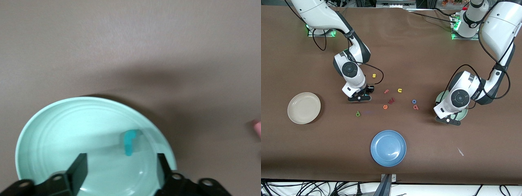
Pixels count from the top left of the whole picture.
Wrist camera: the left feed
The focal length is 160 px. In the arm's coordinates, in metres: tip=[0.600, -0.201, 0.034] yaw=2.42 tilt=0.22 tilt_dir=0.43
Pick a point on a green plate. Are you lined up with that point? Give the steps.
Green plate: pixel (61, 135)
Spot straight below the gripper: (125, 142)
Error right in the picture ≈ -0.085 m
Error up in the picture ≈ 0.005 m
Picture right, in the arm's axes = (cos(yaw), sin(yaw)) = (cos(2.42), sin(2.42)) = (-0.751, 0.661)
Picture up, in the arm's axes = (-sin(yaw), cos(yaw)) = (-0.661, -0.751)
Move = error right × picture right + error up × picture up = -0.085 × (-0.751, 0.661) + 0.005 × (-0.661, -0.751) = (0.061, -0.060) m
Goal = tip + move = (0.600, -0.201) + (0.061, -0.060) = (0.661, -0.261) m
Distance to move = √(0.061² + (-0.060)²) = 0.086 m
Lined up (within 0.02 m)? 0.086 ≥ 0.02, so no
